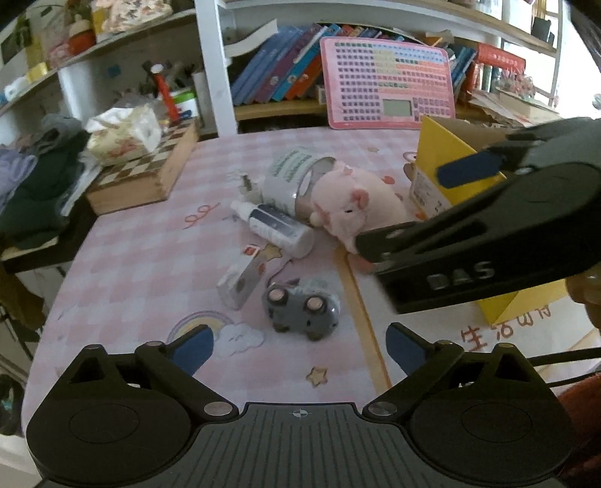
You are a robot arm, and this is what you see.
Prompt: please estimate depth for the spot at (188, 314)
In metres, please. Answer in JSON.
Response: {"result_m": 0.247}

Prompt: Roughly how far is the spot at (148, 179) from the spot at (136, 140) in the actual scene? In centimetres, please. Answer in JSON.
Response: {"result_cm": 9.0}

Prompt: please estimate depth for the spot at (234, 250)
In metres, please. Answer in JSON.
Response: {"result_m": 0.305}

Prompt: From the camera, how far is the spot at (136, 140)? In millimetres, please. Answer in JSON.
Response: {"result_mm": 372}

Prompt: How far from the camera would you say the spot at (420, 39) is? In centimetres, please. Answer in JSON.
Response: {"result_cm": 50.3}

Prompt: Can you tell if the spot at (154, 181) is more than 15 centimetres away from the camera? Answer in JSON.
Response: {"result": true}

